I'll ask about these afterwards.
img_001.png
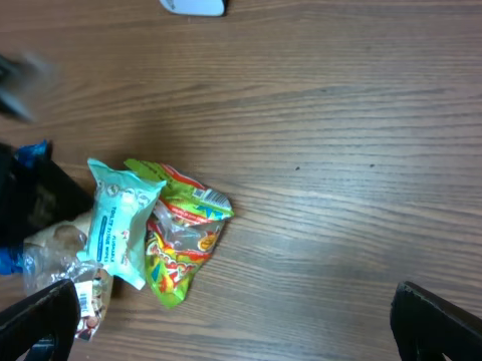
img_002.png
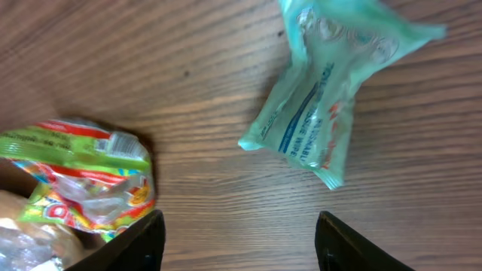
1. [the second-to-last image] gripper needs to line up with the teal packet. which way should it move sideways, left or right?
Left
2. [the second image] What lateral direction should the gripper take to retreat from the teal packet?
Left
